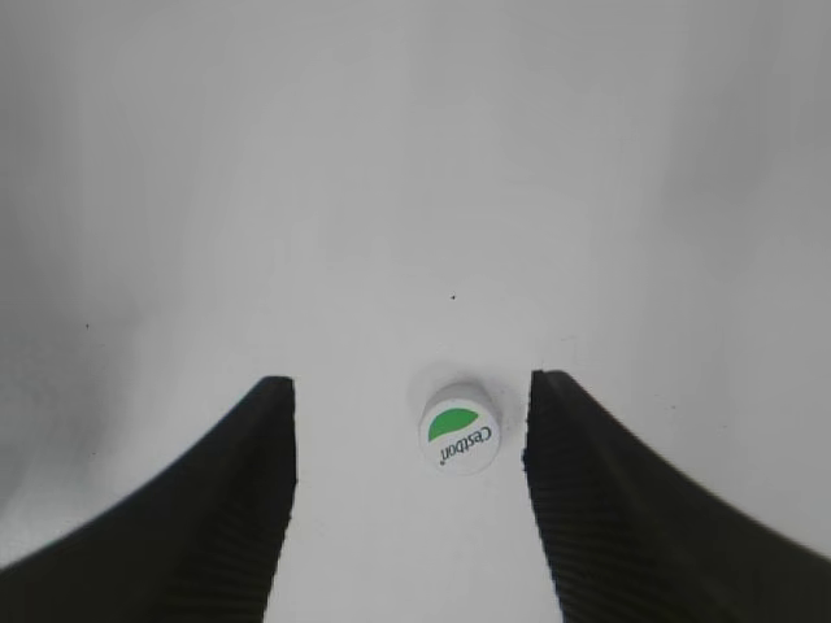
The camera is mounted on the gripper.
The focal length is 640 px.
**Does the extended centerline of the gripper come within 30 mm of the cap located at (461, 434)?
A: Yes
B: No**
B: No

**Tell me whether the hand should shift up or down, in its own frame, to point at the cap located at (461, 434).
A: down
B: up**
A: down

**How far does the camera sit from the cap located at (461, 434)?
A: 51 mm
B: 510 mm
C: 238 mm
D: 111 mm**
C: 238 mm

